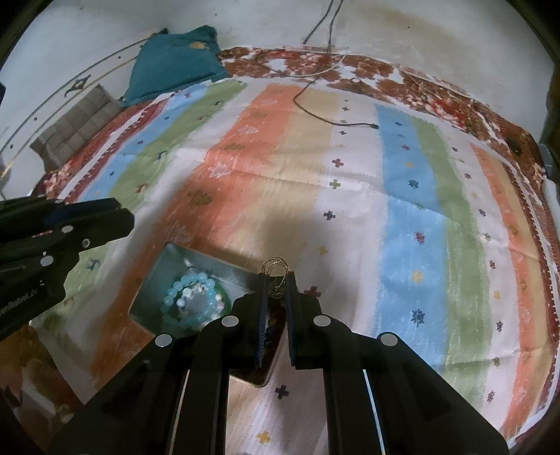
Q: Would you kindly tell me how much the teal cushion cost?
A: I can't tell from the photo.
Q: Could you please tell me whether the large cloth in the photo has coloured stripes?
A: Yes, the cloth has wide stripes in several colours.
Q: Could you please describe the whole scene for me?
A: A striped, patterned cloth is spread over a wide surface, with cushions near the far left corner and a dark cable at the far edge. A light-coloured container holding beaded items sits toward the lower left. Black gripper parts reach in from the left and bottom edges.
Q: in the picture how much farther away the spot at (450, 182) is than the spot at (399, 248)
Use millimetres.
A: 75 millimetres
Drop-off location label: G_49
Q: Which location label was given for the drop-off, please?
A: G_49
